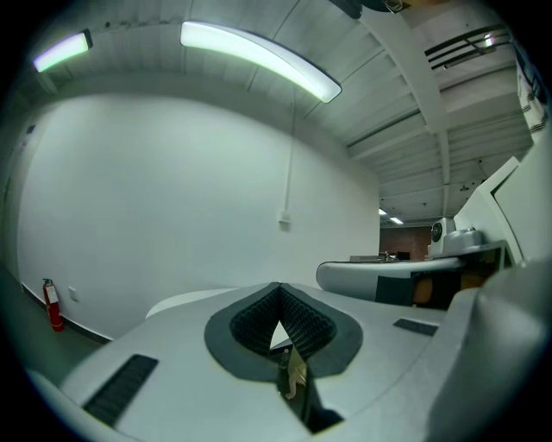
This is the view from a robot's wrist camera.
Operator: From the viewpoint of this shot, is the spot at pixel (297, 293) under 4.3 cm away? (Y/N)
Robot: N
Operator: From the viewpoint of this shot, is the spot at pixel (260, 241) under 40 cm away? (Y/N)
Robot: N
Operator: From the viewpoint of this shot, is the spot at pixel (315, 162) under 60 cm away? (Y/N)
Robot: N
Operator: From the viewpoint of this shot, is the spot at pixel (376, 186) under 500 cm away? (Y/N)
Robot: Y
